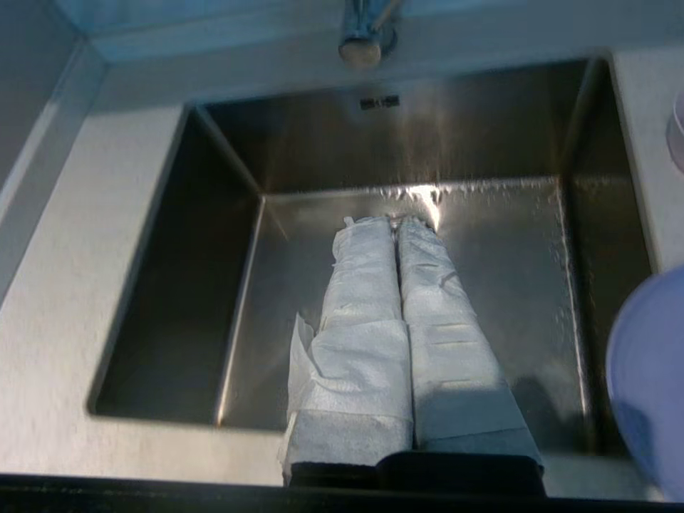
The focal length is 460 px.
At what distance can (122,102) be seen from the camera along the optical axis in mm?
640

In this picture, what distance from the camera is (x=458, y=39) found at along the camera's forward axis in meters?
0.535

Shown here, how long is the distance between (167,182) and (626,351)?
1.685ft

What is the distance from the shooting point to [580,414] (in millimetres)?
535

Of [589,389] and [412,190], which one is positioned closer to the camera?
[589,389]

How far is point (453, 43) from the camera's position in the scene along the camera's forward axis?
535 mm

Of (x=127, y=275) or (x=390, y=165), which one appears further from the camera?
(x=390, y=165)

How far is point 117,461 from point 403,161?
20.07 inches

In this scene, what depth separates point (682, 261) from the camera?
0.372 m

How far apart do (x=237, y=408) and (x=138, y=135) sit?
0.394 m

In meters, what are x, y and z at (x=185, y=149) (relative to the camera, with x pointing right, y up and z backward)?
(-0.206, 0.141, -0.606)

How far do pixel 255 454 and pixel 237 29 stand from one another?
528mm

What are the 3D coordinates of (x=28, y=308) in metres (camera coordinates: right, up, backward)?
(-0.354, -0.058, -0.518)

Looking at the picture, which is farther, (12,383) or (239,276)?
(239,276)

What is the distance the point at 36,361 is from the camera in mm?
484

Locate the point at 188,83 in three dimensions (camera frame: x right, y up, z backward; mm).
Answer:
(-208, 235, -624)

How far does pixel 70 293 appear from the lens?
20.17 inches

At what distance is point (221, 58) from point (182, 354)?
1.308 ft

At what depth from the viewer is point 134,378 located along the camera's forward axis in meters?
0.503

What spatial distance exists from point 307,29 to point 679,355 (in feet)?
1.776

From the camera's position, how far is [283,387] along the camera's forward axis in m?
0.645
